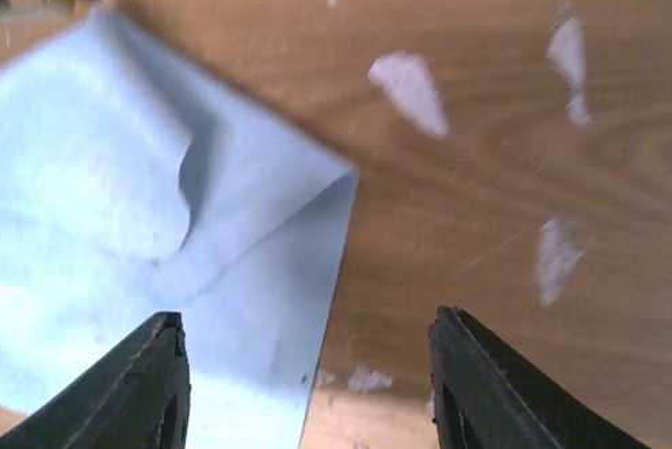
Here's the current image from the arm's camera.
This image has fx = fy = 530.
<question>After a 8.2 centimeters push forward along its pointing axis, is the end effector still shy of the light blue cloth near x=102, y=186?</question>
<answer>no</answer>
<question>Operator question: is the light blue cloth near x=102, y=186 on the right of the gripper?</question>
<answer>no</answer>
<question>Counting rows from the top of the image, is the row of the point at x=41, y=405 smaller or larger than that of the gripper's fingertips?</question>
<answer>larger</answer>
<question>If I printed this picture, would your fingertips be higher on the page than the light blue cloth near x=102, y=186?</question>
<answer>no</answer>
